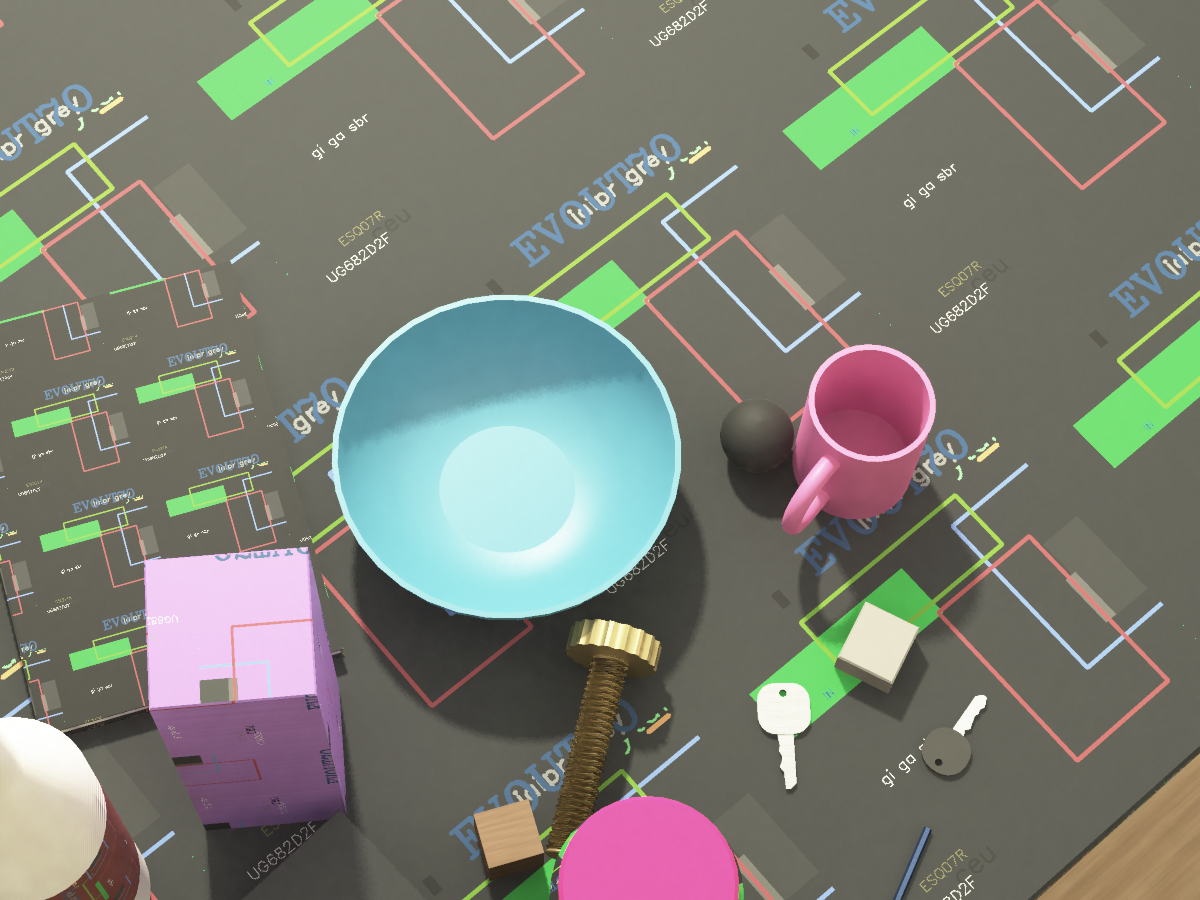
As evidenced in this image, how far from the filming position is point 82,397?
138.0cm

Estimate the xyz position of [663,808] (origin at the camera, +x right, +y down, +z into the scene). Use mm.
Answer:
(29, 165, 1176)

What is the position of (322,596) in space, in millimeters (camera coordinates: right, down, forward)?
(-146, 77, 1341)

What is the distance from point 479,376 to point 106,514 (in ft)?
0.696

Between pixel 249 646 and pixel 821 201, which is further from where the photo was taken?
pixel 821 201

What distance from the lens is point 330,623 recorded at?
4.382 feet

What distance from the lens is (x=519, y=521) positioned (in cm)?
136.9

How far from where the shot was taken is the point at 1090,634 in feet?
4.458

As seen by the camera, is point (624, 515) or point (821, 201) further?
point (821, 201)

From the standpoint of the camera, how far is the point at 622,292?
1.426m

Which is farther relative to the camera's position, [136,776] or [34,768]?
[136,776]

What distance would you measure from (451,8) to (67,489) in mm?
366

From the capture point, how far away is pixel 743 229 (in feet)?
4.736

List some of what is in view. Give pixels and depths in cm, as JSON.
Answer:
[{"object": "key", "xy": [784, 721], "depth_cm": 133.2}, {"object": "box", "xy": [245, 686], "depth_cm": 110.7}]

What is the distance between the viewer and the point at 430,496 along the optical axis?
137.2 centimetres

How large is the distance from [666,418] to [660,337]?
0.283 feet

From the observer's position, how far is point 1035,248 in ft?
4.739

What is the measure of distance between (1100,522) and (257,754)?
19.07 inches
